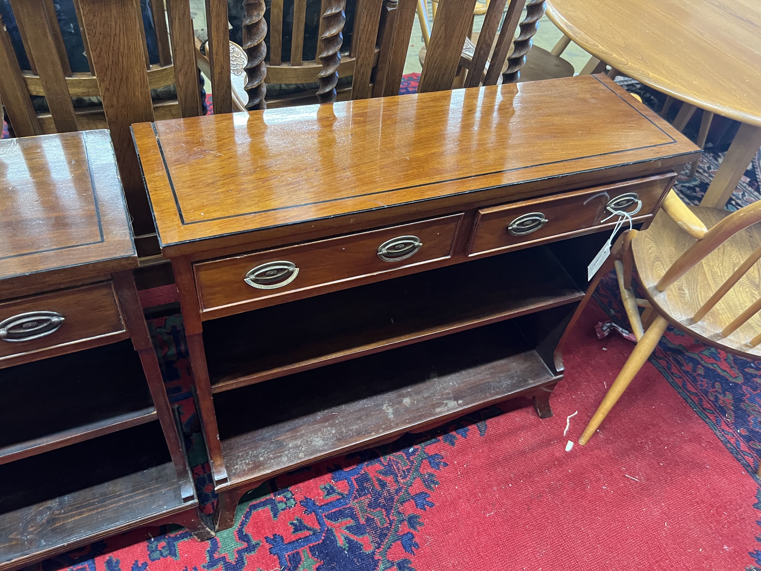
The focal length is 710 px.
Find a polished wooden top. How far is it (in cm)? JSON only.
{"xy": [387, 152], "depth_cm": 132.6}
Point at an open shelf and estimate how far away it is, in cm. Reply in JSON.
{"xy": [383, 316], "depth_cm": 158.0}
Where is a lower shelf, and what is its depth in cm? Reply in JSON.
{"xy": [373, 397], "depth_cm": 173.3}
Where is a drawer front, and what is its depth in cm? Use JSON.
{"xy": [321, 264], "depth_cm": 125.6}
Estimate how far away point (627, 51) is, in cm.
199.0
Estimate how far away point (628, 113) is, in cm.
151.9
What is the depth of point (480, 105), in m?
1.480
